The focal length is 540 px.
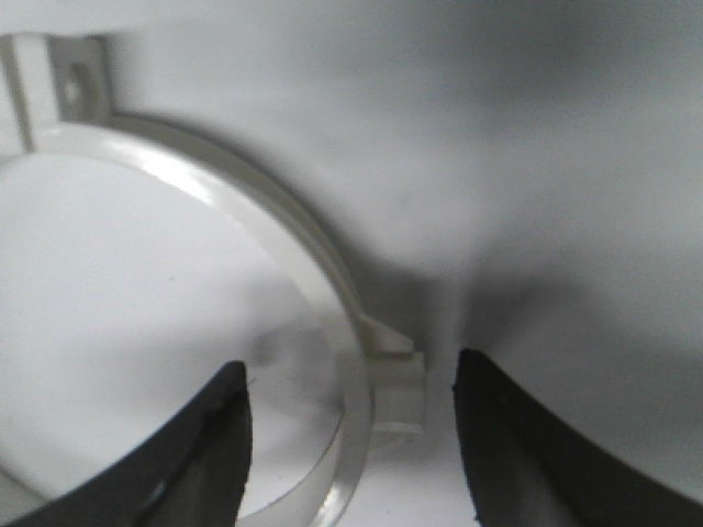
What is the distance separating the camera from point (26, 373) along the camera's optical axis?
136 mm

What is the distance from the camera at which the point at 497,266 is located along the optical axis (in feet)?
0.39

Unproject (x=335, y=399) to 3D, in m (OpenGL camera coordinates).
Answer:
(-0.003, -0.036, -0.133)

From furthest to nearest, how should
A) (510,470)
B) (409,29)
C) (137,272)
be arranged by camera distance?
(137,272) > (409,29) > (510,470)

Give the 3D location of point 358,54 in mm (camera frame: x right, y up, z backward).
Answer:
(2, 39, -107)

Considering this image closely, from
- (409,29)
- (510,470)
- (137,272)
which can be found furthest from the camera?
(137,272)

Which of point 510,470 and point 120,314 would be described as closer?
point 510,470

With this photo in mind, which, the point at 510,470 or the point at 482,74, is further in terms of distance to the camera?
the point at 482,74

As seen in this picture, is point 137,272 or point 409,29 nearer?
point 409,29

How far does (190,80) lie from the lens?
110 mm

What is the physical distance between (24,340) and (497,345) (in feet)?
0.37

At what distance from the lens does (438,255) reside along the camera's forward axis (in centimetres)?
11.9

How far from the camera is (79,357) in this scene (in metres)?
0.13

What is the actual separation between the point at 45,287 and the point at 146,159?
53mm

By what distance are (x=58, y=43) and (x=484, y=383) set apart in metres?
0.10

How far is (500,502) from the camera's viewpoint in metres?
0.09

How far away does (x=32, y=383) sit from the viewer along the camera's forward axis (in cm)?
13.6

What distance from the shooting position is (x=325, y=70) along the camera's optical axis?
0.11 metres

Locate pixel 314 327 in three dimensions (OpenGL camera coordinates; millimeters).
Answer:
(-8, -18, -128)

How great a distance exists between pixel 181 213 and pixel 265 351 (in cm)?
3.8

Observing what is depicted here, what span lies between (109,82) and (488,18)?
77mm

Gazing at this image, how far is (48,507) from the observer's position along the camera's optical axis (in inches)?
2.60

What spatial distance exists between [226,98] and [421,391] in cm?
7.2
